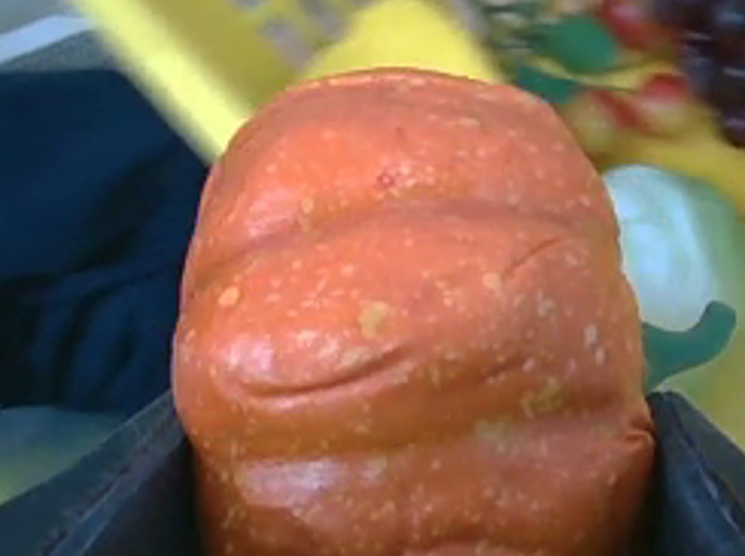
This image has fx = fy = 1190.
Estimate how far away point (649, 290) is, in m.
0.402
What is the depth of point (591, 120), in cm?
44.0
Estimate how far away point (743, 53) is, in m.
0.415
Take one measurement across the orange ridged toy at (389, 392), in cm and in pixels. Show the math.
Actual size ≈ 4.9 cm
Edge pixels: (180, 417), (645, 362)
Size in the image = √((645 − 180)² + (417 − 362)²) = 468 px
